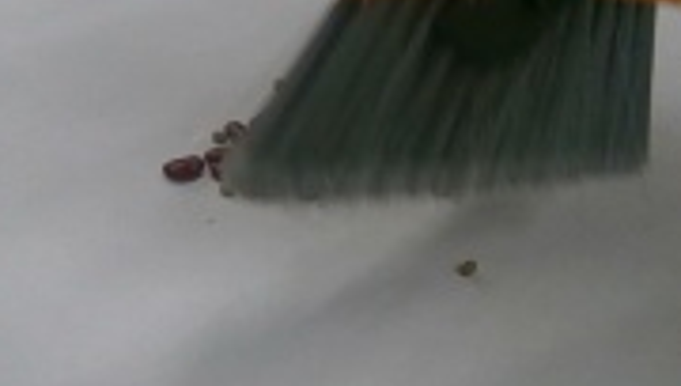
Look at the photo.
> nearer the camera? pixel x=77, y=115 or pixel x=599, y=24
pixel x=599, y=24
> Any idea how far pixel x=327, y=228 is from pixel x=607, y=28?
~0.103 m
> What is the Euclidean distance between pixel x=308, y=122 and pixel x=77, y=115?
~0.122 m
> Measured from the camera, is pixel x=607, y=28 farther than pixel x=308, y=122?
yes
